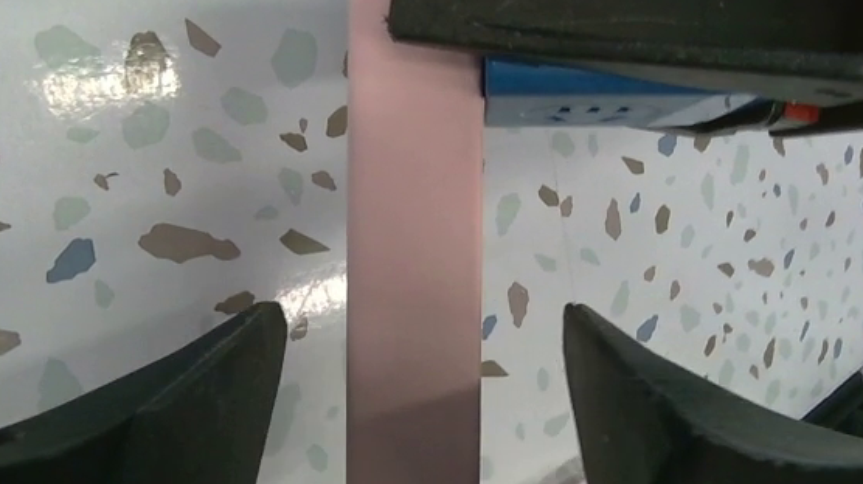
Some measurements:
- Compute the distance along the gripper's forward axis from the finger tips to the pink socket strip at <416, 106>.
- 0.9 cm
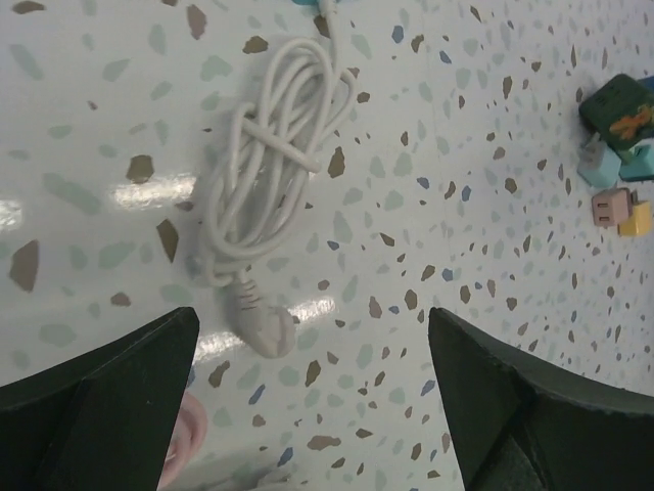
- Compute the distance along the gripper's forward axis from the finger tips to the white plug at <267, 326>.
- 5.2 cm
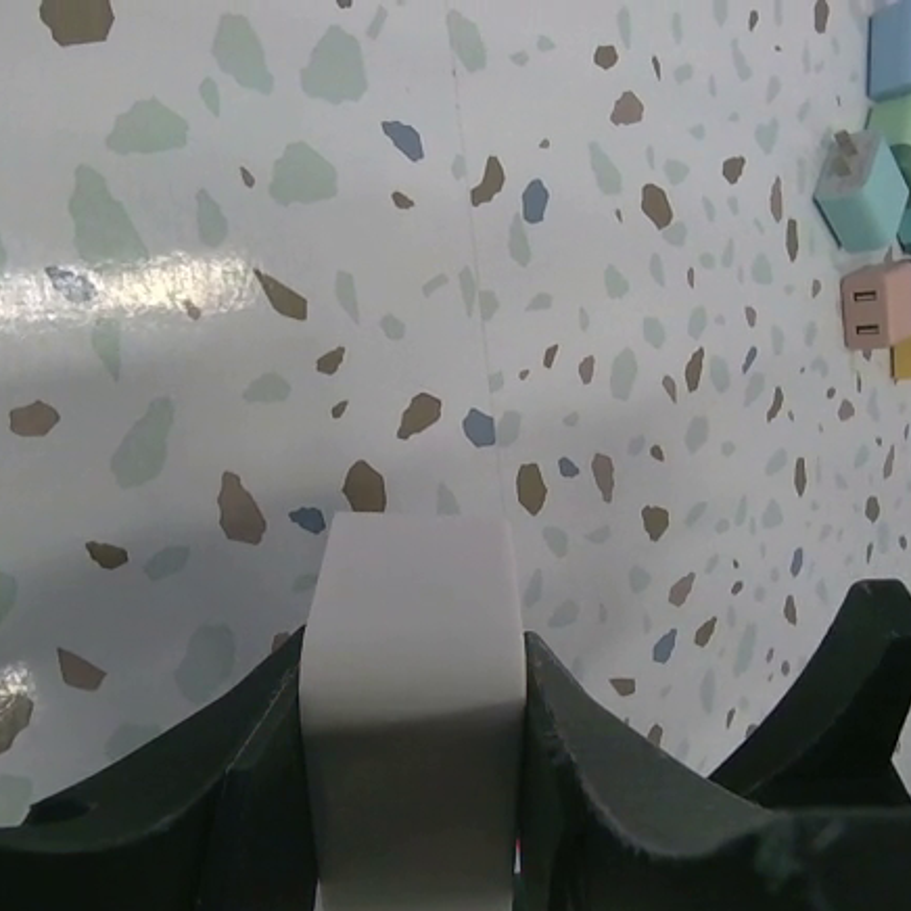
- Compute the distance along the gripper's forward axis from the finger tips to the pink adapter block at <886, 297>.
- 28.3 cm
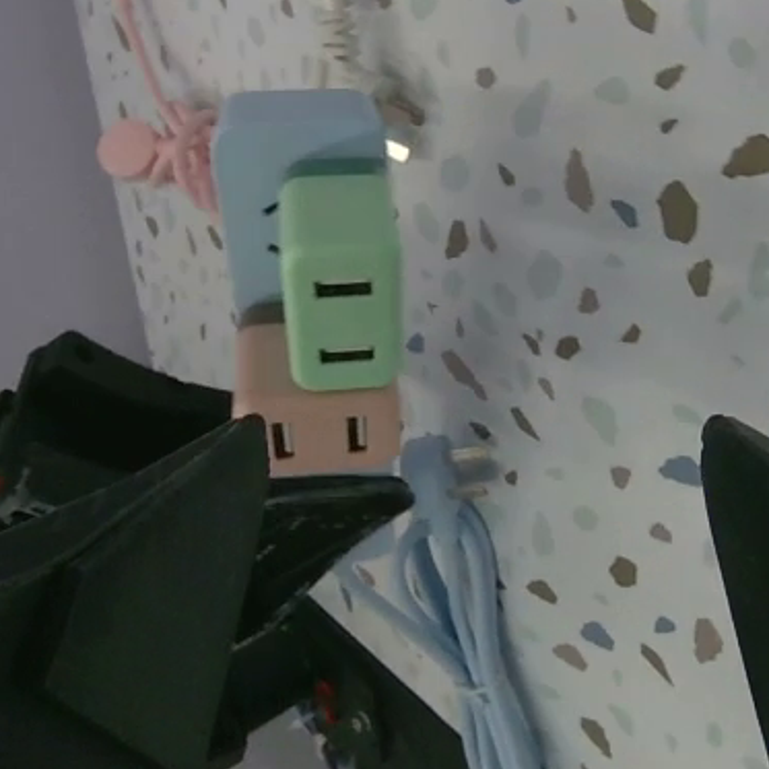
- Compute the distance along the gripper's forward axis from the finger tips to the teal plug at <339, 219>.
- 5.3 cm
